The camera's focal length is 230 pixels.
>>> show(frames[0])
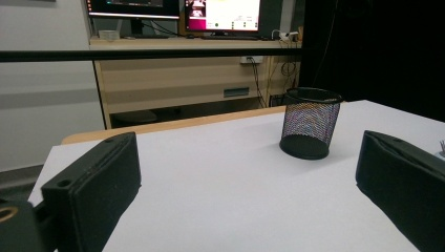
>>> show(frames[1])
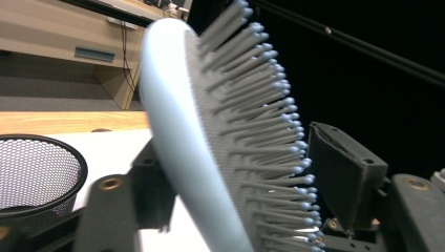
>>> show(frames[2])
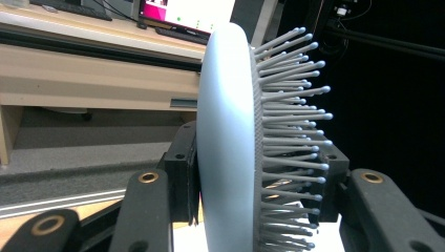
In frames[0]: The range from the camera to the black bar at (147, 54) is 1049 mm.
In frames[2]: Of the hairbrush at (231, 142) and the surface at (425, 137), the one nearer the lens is the hairbrush at (231, 142).
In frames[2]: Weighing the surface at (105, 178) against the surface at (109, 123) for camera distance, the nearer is the surface at (105, 178).
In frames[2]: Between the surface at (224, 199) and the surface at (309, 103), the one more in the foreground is the surface at (224, 199).
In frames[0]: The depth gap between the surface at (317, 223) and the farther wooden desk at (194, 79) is 1291 mm.
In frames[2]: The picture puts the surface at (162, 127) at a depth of 1843 mm.
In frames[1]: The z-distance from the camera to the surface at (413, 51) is 864 mm.
